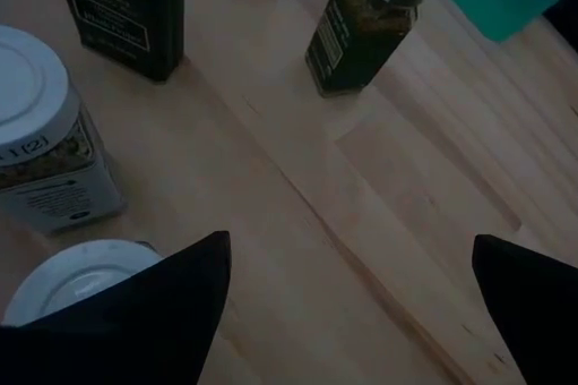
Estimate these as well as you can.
Would moving the green-lidded jar at pixel (368, 22) a bit to the right, as the camera sees it, bring it sideways closer to the white-lidded spice jar at pixel (33, 165)?
no
If the white-lidded spice jar at pixel (33, 165) were removed, would the number of items to the right of the gripper, from the camera's view, go down?
no
After exchanging the positions of the green-lidded jar at pixel (368, 22) and the white-lidded spice jar at pixel (33, 165), would the camera see the white-lidded spice jar at pixel (33, 165) as the nearer of the two?
no
Pulled directly away from the camera, would the white-lidded spice jar at pixel (33, 165) lead the way ahead of the green-lidded jar at pixel (368, 22)?
no
